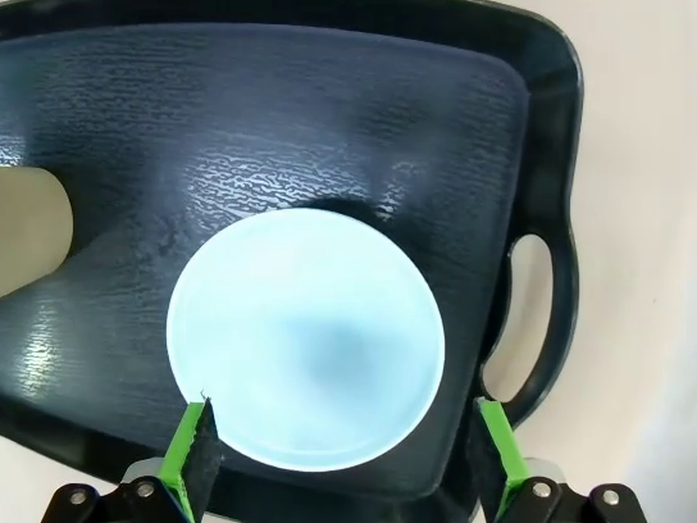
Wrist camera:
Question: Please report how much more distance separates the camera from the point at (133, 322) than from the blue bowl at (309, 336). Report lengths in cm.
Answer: The extra depth of the point at (133, 322) over the blue bowl at (309, 336) is 6.3 cm.

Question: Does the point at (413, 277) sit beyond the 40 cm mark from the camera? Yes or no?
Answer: No

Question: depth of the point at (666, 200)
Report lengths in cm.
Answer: The depth of the point at (666, 200) is 21.3 cm.

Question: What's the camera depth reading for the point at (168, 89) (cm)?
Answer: The z-distance from the camera to the point at (168, 89) is 22.0 cm.

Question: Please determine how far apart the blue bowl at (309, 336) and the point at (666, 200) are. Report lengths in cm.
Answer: The distance separating the blue bowl at (309, 336) and the point at (666, 200) is roughly 20.4 cm.

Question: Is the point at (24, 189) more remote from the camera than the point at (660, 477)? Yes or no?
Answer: No

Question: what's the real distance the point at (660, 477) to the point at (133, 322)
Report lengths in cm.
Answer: The actual distance between the point at (660, 477) and the point at (133, 322) is close to 167.1 cm.

